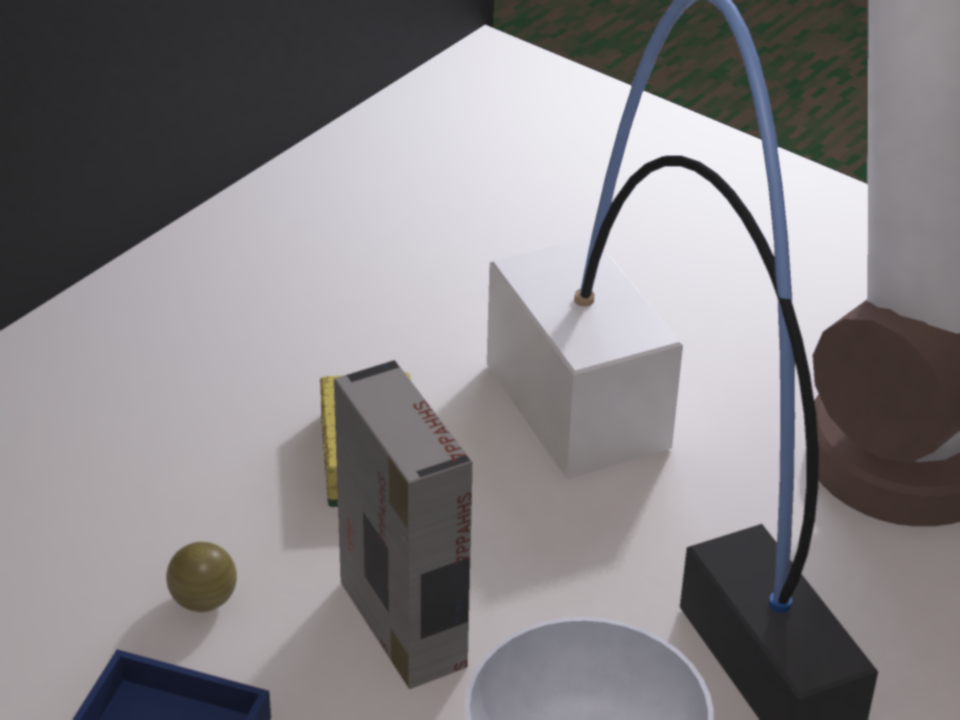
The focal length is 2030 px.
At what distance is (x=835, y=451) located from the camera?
131.1 centimetres

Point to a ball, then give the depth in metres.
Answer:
(201,576), 1.210 metres

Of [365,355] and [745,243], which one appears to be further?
[745,243]

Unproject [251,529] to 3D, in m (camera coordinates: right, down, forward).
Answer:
(-0.146, 0.108, 1.294)

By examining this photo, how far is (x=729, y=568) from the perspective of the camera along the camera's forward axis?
3.928ft

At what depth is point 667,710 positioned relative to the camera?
3.804 feet

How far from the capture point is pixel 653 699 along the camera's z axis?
1.167m

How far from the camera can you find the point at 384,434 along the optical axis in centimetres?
111.6

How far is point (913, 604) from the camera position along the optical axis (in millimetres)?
1255

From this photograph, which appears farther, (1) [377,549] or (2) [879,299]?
(2) [879,299]

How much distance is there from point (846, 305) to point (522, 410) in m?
0.273

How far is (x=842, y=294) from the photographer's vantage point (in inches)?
58.91

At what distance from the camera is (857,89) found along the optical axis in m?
3.098

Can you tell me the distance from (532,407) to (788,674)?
30.0 centimetres

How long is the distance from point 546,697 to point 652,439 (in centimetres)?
23.4

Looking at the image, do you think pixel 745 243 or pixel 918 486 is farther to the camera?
pixel 745 243

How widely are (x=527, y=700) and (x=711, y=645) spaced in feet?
0.402

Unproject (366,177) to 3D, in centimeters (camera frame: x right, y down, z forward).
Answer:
(-9.0, -14.4, 160.1)
